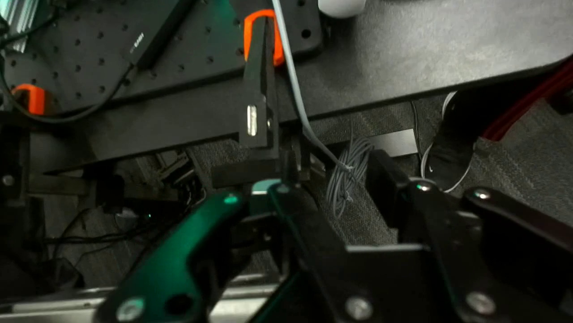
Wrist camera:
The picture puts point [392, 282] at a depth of 3 inches.
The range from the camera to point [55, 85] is 14 inches.
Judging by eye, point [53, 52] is 14 inches from the camera.
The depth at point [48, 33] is 15 inches.
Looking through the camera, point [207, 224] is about 4 inches away.
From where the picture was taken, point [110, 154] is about 14 inches away.
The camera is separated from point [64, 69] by 14 inches.
